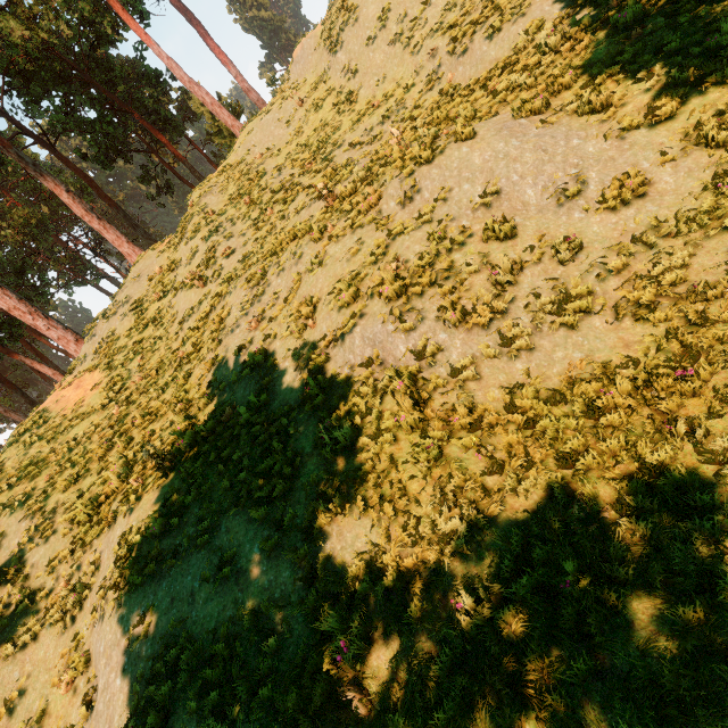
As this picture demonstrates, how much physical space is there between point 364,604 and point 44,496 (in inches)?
448

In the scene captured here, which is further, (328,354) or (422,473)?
(328,354)

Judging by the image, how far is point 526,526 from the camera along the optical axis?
4520 millimetres

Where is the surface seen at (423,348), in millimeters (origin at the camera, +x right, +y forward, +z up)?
(1107, 6750, 285)

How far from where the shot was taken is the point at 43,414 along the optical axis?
579 inches

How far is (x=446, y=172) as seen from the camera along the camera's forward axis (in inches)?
339

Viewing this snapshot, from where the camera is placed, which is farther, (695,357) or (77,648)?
(77,648)

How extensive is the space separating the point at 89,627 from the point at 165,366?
825cm

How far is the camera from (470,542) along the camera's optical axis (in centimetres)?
467

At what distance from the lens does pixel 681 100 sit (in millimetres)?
6473

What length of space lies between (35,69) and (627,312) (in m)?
41.8

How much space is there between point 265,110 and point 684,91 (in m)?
19.8

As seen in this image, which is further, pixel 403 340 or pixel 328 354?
pixel 328 354

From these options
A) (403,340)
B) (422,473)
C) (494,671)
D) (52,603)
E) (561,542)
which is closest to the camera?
(494,671)

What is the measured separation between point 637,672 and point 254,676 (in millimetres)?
4494

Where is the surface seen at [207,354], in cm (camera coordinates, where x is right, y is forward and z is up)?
(-509, 1184, 31)

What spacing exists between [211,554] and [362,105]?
17.7 metres

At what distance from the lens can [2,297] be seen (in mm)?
19359

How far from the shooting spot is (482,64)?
11.9 metres

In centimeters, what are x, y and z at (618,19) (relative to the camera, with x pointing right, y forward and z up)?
(577, 826, 781)

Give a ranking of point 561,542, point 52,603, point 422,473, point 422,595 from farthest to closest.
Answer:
point 52,603 > point 422,473 > point 422,595 > point 561,542

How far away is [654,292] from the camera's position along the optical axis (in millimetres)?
5324

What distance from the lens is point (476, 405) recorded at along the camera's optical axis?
5.83 metres
